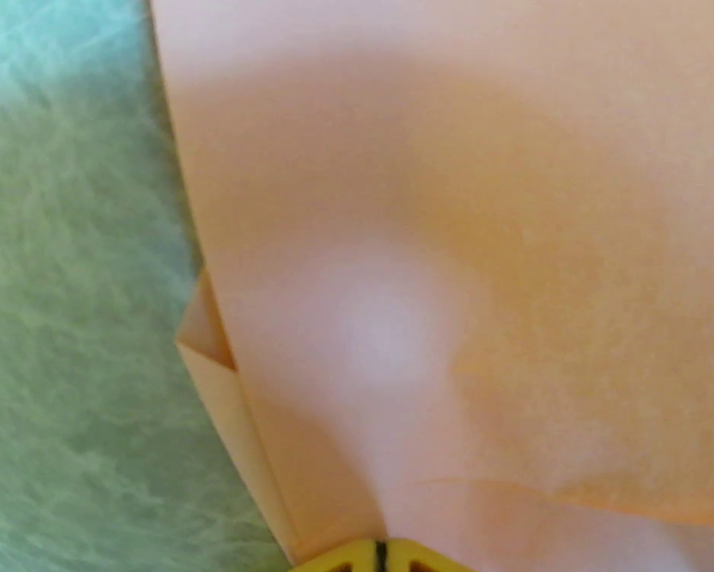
Q1. Depth to point (581, 229), please. [millimetres]
A1. Close to 75 mm.

Q2. Find the depth of point (225, 239). [millimetres]
A2. Roughly 65 mm.

Q3. Measure the straight-line distance from the paper at (487, 193) to point (237, 546). [millimetres]
A3. The distance is about 70 mm.

Q4. I want to know how far the paper at (487, 193) is from the camera. [millimetres]
A4. I'd say 73 mm.

Q5. How far apart, point to point, are point (378, 374) and point (225, 239), in millimetres?
A5. About 30 mm.

Q6. Can you tell how far point (237, 546) is from the camera, in millimetres?
A6. Roughly 77 mm from the viewpoint.

